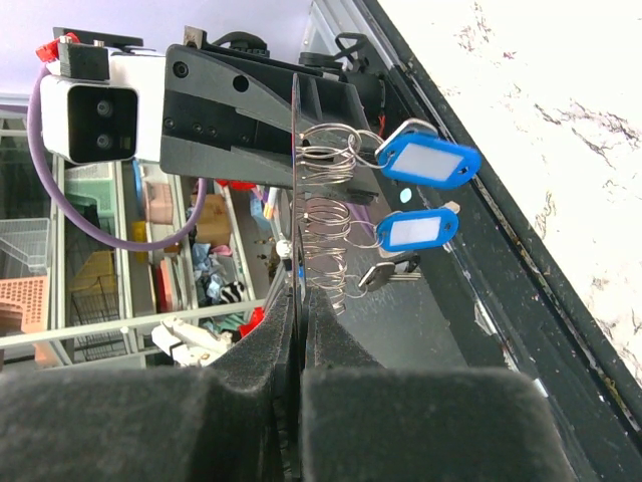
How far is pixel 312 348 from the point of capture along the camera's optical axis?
0.277ft

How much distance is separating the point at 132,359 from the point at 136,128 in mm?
2332

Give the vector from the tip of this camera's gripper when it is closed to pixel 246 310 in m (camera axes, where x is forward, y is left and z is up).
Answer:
(1.953, 0.410, -0.337)

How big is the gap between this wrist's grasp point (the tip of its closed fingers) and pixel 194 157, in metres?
0.111

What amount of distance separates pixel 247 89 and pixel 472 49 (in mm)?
290

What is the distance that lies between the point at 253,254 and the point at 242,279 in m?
0.266

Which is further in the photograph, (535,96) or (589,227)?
(535,96)

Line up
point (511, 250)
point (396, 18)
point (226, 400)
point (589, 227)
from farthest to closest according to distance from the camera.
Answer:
point (396, 18) → point (511, 250) → point (589, 227) → point (226, 400)

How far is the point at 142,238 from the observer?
2314 millimetres

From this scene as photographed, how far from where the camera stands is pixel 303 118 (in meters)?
0.175

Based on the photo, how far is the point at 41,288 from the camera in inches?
73.42

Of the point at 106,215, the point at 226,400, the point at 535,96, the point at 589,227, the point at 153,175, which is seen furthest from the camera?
the point at 153,175

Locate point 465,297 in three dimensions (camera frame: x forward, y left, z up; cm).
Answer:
(42.0, -15.2, -5.8)

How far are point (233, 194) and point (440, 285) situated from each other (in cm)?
229.5

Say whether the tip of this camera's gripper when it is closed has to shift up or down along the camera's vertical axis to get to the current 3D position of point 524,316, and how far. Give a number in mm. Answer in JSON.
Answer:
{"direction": "down", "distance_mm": 48}

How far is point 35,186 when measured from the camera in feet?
7.514

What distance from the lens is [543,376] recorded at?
1.140 feet

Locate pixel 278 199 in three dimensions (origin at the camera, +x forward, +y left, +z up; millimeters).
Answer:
(947, 110, 107)

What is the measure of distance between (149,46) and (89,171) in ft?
6.910

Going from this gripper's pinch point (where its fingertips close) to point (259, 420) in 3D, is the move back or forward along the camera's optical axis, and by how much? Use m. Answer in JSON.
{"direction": "back", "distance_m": 0.101}

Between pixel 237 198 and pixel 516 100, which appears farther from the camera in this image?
pixel 237 198

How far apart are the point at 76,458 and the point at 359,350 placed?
0.060m

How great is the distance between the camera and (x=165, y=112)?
8.17 inches

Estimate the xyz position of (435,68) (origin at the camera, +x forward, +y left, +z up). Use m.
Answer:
(0.432, -0.124, 0.193)

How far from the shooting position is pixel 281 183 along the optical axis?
0.194 metres

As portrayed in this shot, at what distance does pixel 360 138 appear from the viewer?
0.551 ft

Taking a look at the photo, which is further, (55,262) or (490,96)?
(55,262)
